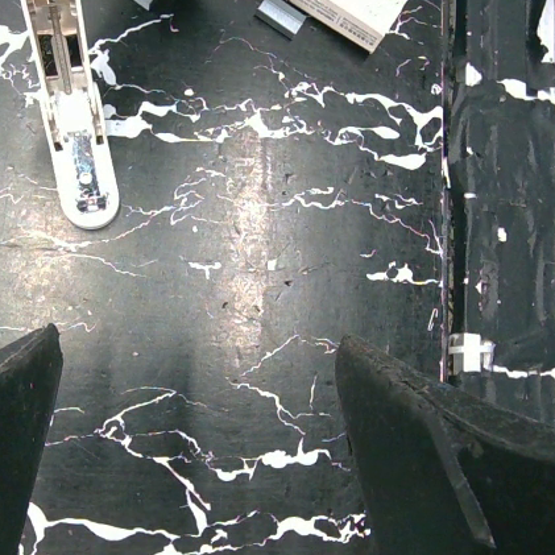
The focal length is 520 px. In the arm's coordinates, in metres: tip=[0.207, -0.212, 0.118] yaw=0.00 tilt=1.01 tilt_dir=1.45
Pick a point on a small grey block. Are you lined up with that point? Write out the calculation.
Small grey block: pixel (277, 13)
Going straight down, the gripper lands at: (157, 348)
Gap right in the picture ≈ 0.061 m
Gap up in the picture ≈ 0.180 m
Picture right, in the arm's axes = (cos(yaw), sin(yaw)) = (cos(0.00), sin(0.00)) = (1.000, 0.000)
Picture up, in the arm's axes = (-sin(yaw), cos(yaw)) = (0.000, 1.000)
Move = gap right × picture right + gap up × picture up = 0.061 × (1.000, 0.000) + 0.180 × (0.000, 1.000) = (0.061, 0.180) m
Target = tip + move = (0.207, -0.212) + (0.061, 0.180) = (0.268, -0.032) m
Distance to move = √(0.061² + 0.180²) = 0.190 m
Lined up (within 0.02 m)? 0.190 ≥ 0.02, so no
